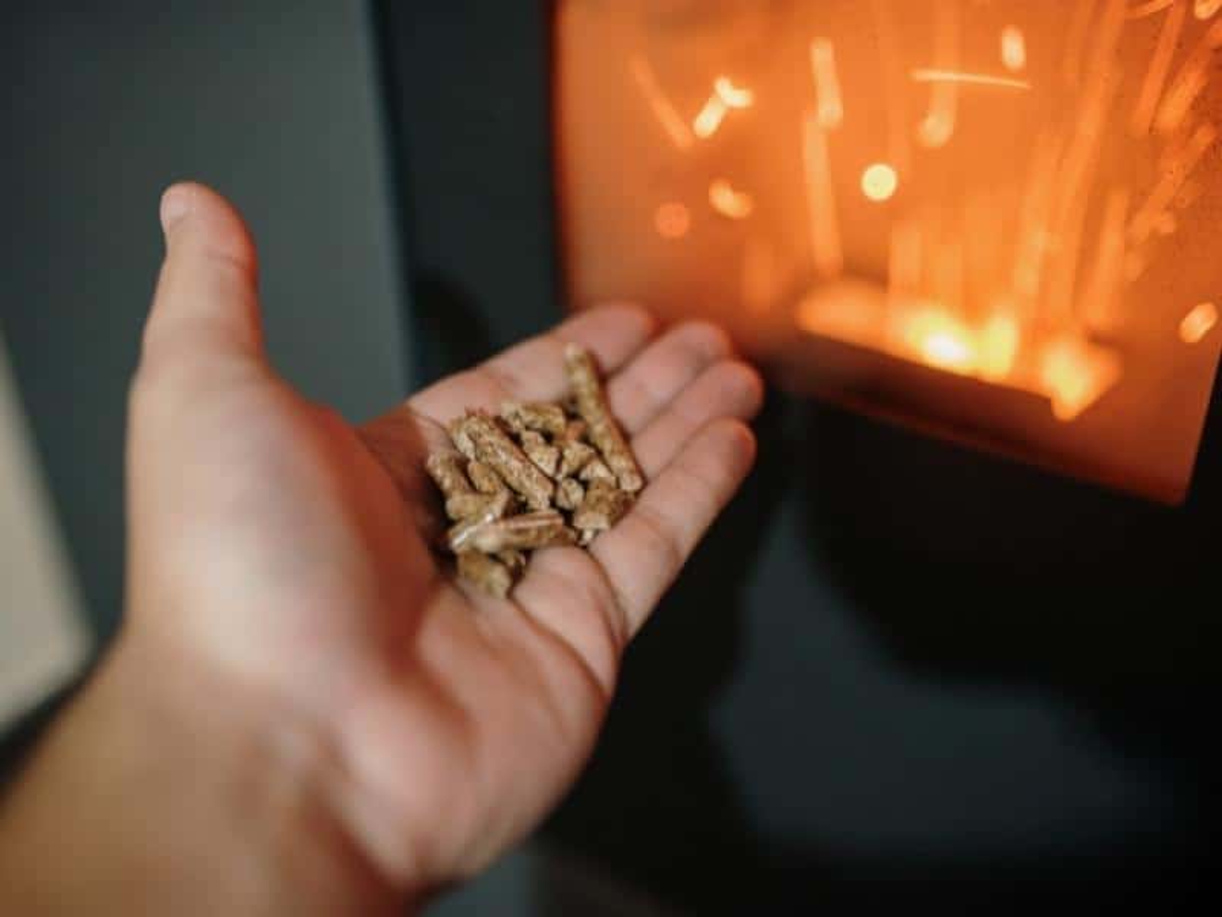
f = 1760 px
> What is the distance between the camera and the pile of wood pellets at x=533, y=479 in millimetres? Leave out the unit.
365
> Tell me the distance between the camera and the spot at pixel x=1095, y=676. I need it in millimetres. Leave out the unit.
357
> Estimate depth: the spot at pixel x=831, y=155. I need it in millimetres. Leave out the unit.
369
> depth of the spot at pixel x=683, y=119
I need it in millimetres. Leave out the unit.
387
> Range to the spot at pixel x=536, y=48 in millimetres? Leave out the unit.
388
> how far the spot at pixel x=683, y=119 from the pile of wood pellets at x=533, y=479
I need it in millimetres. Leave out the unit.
88
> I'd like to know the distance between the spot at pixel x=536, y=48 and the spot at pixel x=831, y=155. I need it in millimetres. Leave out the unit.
71
